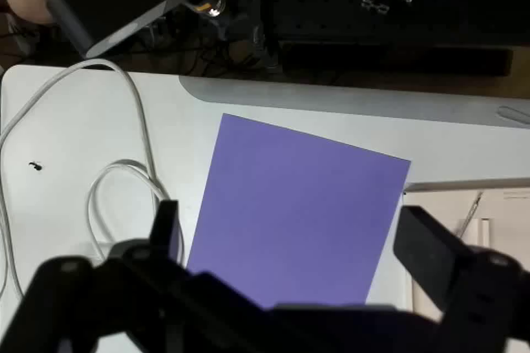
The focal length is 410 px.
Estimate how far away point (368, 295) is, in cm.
56.2
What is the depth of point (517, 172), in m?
0.49
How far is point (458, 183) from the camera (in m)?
0.51
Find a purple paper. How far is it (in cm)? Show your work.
Pixel: (303, 191)
Edges: (203, 199), (383, 245)
Apparent size = √((383 - 203)² + (245 - 199)²) = 186 px
Real size ≈ 25.8 cm
Depth = focal length × real size / apparent size = 410 × 25.8 / 186 = 56.9 cm
